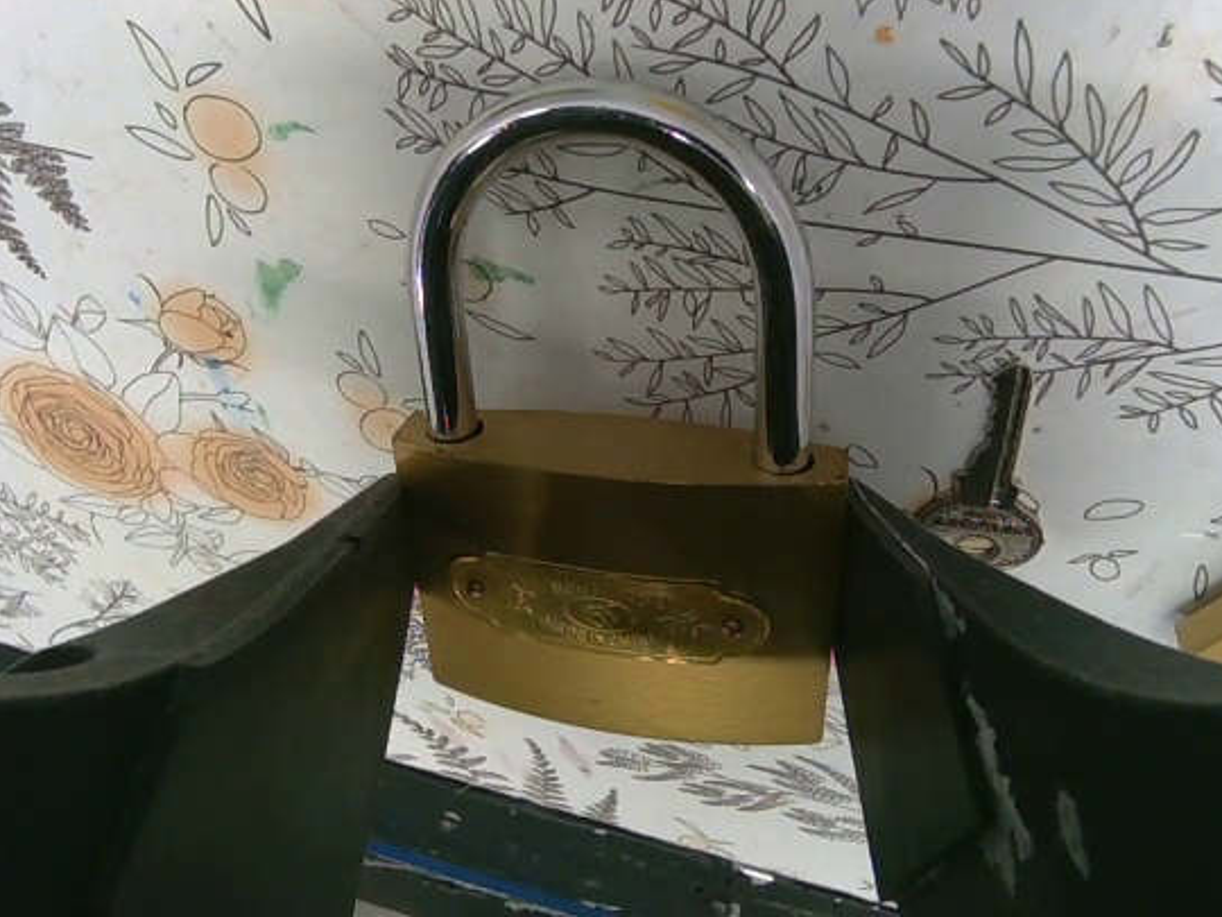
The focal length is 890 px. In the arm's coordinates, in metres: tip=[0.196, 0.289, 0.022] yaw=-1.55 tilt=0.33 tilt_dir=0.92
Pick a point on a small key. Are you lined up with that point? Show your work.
Small key: pixel (980, 515)
Going straight down, the gripper lands at: (623, 497)
Gap right in the picture ≈ 0.057 m
Gap up in the picture ≈ 0.001 m
Picture right, in the arm's axes = (cos(yaw), sin(yaw)) = (cos(-1.55), sin(-1.55)) = (0.021, -1.000)
Picture up, in the arm's axes = (-sin(yaw), cos(yaw)) = (1.000, 0.021)
Move = gap right · picture right + gap up · picture up = 0.057 · (0.021, -1.000) + 0.001 · (1.000, 0.021) = (0.002, -0.057) m
Target = tip + move = (0.196, 0.289) + (0.002, -0.057) = (0.198, 0.232) m
Distance to move = √(0.002² + (-0.057)²) = 0.057 m
Lined up (within 0.02 m)? 0.057 ≥ 0.02, so no
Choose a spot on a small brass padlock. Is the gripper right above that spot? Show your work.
Small brass padlock: pixel (627, 576)
Going straight down, the gripper lands at: (623, 497)
Gap right in the picture ≈ 0.007 m
Gap up in the picture ≈ 0.009 m (measured parallel to the ground, though from here the point appears below the landing spot)
Picture right, in the arm's axes = (cos(yaw), sin(yaw)) = (cos(-1.55), sin(-1.55)) = (0.021, -1.000)
Picture up, in the arm's axes = (-sin(yaw), cos(yaw)) = (1.000, 0.021)
Move = gap right · picture right + gap up · picture up = 0.007 · (0.021, -1.000) + 0.009 · (1.000, 0.021) = (0.009, -0.007) m
Target = tip + move = (0.196, 0.289) + (0.009, -0.007) = (0.205, 0.282) m
Distance to move = √(0.009² + (-0.007)²) = 0.011 m
Lined up (within 0.02 m)? 0.011 < 0.02, so yes
